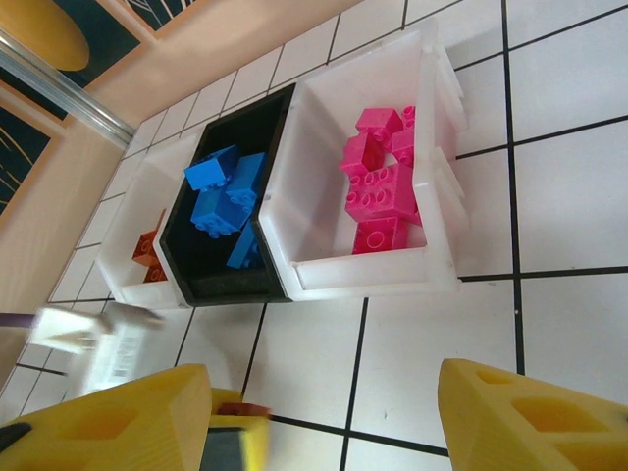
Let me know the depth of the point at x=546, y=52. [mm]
291 millimeters
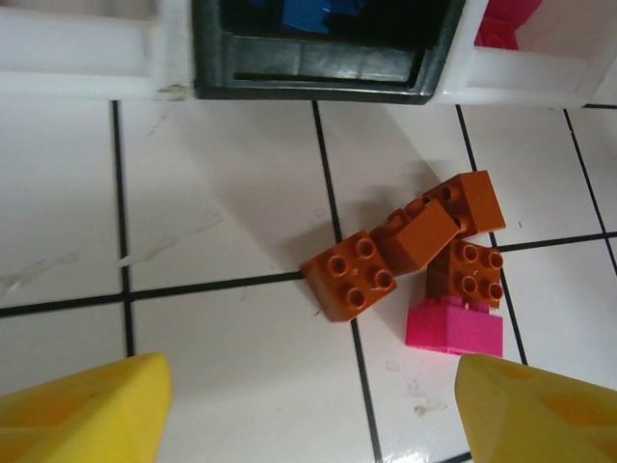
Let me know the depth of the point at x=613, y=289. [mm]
250 millimeters
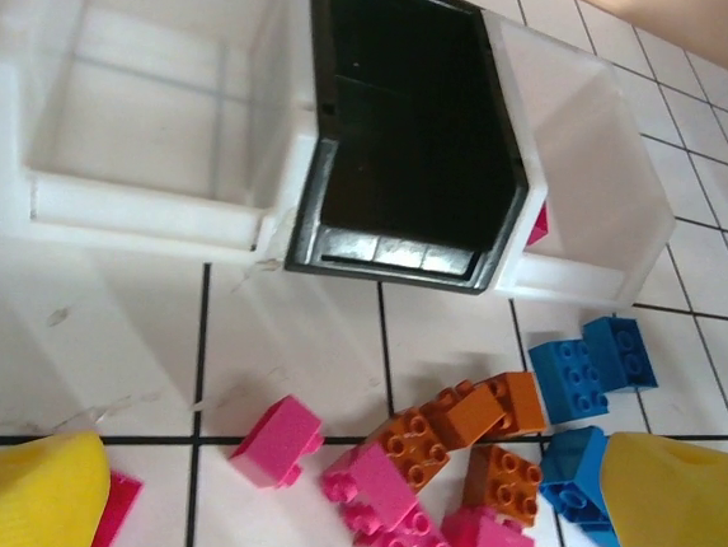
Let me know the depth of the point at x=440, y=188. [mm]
327 millimeters
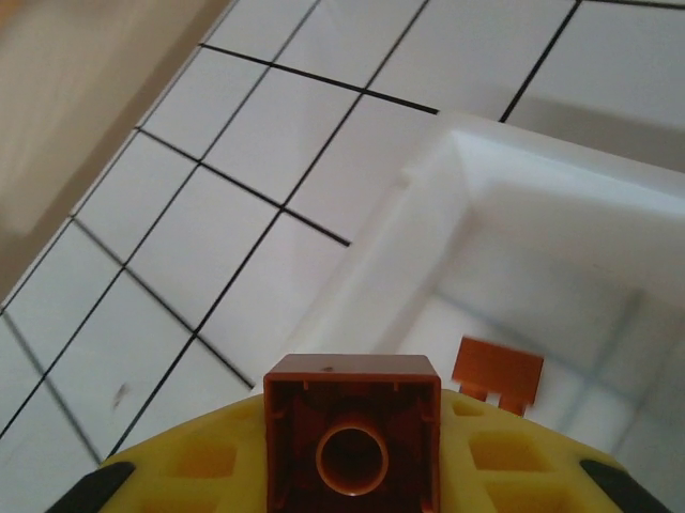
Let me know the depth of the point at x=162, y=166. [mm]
354 millimeters
